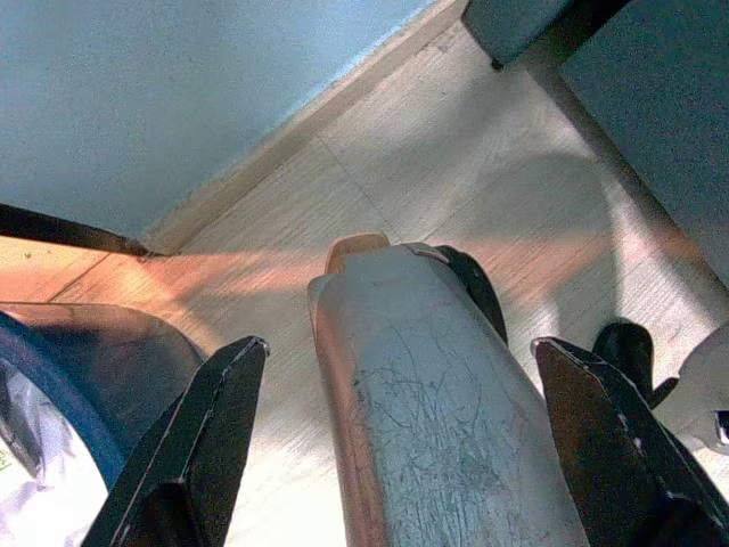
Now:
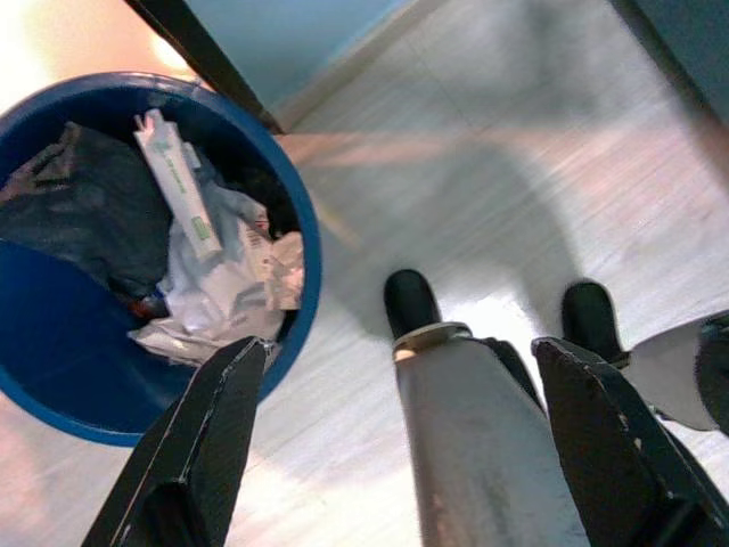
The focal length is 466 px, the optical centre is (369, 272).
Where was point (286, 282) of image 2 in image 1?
hidden
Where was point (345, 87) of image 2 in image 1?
[247, 197]
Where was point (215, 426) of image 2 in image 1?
on the gripper
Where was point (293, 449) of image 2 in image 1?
out of view
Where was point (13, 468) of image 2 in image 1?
out of view
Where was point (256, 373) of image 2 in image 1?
on the gripper
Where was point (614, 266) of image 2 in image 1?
hidden
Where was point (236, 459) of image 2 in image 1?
on the gripper
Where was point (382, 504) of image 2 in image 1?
out of view
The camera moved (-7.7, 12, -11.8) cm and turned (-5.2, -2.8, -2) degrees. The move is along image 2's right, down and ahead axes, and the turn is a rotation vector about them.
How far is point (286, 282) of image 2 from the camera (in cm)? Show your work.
Same point in image 1: hidden, so can't triangulate
Estimated depth ≈ 45.8 cm
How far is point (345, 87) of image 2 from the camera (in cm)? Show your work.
Same point in image 1: (247, 197)
Lens distortion: small
Corrected for the turn = (247, 197) rotated by (5.2, 2.8, 2) degrees = (272, 150)
Shift in x = 272 − 345 = -73 px
Pixels from centre = 272 − 369 = -97 px
Depth = (focal length × move right − pixels from centre × move ahead) / shift = (466 × (-7.7) − (-97) × (-11.8)) / (-73) = (-3588.2 − 1144.6) / (-73) = -4732.8 / (-73) = 64.8 cm
